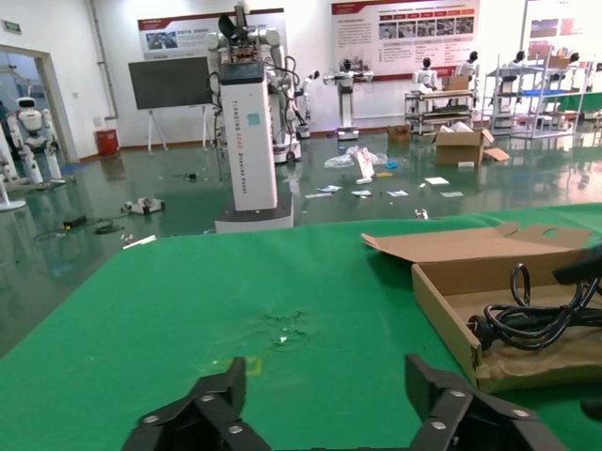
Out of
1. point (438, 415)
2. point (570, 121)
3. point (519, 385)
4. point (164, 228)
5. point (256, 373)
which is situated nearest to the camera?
point (438, 415)

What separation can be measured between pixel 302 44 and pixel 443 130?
2941 mm

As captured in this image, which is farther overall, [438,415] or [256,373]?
[256,373]

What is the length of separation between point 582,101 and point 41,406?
257.30 inches

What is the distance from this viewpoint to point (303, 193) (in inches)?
143.39

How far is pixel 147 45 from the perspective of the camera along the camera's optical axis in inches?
234.19

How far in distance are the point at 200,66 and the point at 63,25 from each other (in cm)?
208.8

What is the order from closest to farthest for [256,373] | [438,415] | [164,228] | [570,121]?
[438,415]
[256,373]
[164,228]
[570,121]

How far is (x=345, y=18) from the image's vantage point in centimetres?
589.3

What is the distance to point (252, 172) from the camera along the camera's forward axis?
227.7cm

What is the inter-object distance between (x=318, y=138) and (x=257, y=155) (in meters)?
4.086

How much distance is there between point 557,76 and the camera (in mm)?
5021

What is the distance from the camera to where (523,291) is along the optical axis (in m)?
0.494

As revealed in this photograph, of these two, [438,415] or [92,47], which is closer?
[438,415]

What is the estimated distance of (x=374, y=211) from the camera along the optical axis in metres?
3.041

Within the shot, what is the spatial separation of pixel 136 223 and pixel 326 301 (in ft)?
10.485

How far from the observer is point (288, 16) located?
590.6 cm

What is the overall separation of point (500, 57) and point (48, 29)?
22.551 ft

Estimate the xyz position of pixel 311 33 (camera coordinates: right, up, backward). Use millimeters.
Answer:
(218, 3099, -5970)

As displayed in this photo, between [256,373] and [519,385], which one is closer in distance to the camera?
[519,385]

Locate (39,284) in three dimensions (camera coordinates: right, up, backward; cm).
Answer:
(-171.8, -40.1, -241.9)

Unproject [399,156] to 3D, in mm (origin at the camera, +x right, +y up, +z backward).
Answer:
(1303, 870, -4765)

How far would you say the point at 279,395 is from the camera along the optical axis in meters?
0.376
